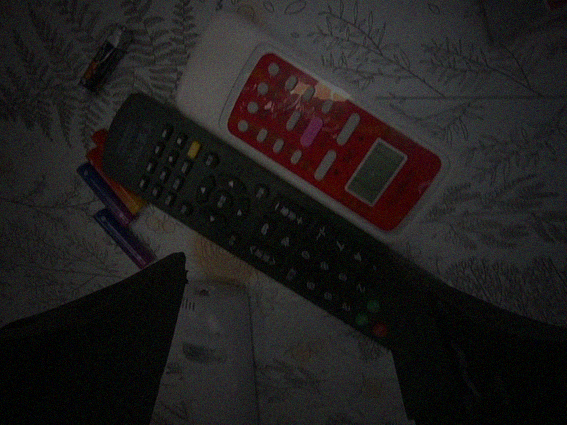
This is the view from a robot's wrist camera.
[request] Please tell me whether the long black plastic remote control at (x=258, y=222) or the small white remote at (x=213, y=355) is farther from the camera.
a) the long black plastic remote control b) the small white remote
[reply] b) the small white remote
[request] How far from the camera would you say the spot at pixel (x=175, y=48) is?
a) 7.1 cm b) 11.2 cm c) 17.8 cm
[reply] c) 17.8 cm
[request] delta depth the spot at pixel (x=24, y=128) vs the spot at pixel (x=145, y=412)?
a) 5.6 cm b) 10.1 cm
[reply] b) 10.1 cm
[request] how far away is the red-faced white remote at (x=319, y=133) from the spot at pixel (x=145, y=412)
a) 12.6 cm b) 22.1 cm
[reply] a) 12.6 cm
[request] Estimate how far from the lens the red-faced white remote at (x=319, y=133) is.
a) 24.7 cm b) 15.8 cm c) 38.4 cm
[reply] b) 15.8 cm
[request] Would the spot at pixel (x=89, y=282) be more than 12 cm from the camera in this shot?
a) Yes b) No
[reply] a) Yes
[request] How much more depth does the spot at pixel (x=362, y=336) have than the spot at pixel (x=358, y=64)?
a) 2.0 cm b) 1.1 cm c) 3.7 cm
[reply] c) 3.7 cm
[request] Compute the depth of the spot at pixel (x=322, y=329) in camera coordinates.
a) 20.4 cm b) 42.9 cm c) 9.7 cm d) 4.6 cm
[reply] a) 20.4 cm
